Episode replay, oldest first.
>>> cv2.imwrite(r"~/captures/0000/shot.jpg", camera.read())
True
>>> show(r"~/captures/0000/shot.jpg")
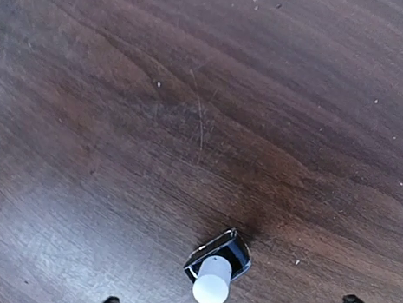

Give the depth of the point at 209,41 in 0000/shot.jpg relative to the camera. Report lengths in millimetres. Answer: 192 mm
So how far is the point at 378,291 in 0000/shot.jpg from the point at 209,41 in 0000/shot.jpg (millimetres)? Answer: 214 mm
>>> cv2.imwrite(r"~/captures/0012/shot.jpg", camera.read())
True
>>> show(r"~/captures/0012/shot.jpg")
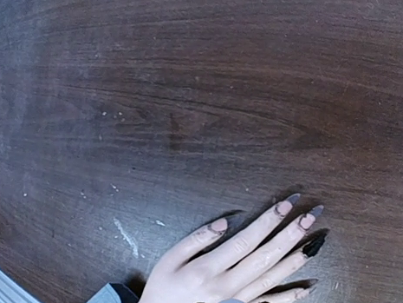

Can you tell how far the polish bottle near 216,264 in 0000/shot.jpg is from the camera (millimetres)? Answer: 137 mm
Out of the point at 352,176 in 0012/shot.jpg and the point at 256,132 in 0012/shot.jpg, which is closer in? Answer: The point at 352,176 in 0012/shot.jpg
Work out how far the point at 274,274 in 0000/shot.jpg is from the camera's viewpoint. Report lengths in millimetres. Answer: 176 mm
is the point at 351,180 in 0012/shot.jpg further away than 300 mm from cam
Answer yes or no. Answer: No
